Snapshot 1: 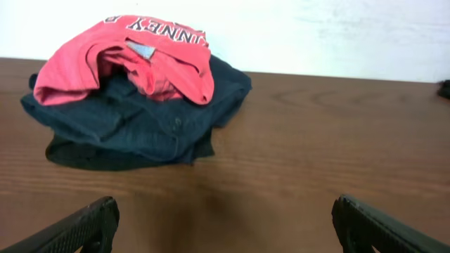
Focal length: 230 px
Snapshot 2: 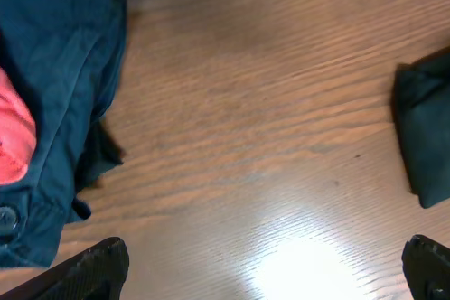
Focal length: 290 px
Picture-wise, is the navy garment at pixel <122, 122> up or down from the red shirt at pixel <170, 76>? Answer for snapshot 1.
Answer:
down
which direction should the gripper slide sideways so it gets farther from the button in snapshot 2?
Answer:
right
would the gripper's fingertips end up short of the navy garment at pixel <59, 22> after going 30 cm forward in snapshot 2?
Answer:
no
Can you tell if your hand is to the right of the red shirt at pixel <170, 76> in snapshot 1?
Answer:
yes
